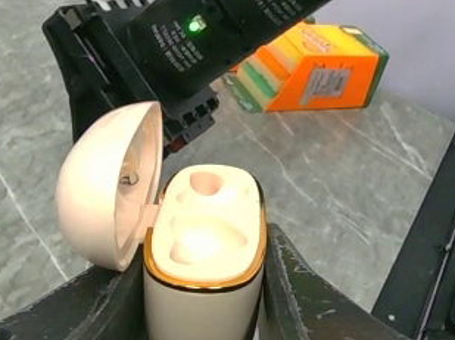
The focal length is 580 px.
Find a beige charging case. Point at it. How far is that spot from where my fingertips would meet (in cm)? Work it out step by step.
Where the fingertips would meet: at (212, 235), depth ≈ 14.9 cm
Beige charging case: at (202, 233), depth ≈ 11.4 cm
Forward = object depth - fingertip depth = 11.4 - 14.9 = -3.5 cm
Right of the fingertips ≈ -0.1 cm
Down from the fingertips ≈ -0.5 cm
Straight-line distance = √(forward² + right² + down²) = √((-3.5)² + (-0.1)² + (-0.5)²) = 3.5 cm
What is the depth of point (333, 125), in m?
0.60
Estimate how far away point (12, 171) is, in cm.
43.2
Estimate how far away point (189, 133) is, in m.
0.33
